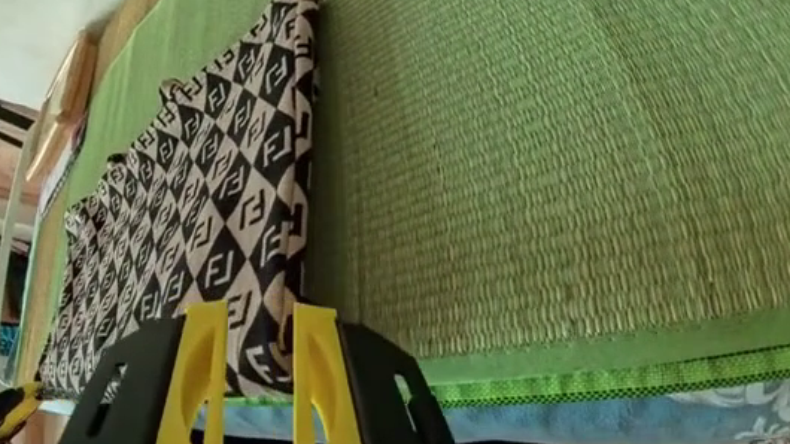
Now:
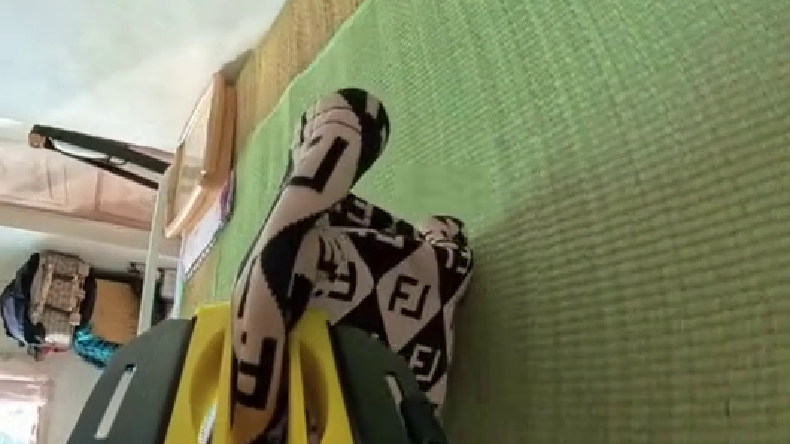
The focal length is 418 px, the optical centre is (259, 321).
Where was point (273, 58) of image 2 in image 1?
[129, 14]
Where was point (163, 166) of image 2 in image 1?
[28, 122]
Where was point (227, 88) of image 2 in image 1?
[90, 45]
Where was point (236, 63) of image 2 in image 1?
[100, 22]
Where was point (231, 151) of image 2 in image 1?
[87, 96]
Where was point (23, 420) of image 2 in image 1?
out of view
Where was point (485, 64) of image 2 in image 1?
out of view
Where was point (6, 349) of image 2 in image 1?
out of view
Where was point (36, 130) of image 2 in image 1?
out of view
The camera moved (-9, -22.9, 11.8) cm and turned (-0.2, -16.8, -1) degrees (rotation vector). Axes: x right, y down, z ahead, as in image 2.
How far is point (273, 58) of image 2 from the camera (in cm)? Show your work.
Match in image 1: (129, 14)
Lens distortion: too large to triangulate
Depth: about 89.2 cm
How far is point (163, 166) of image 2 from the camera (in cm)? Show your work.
Match in image 1: (28, 122)
Lens distortion: too large to triangulate
Depth: about 164.3 cm
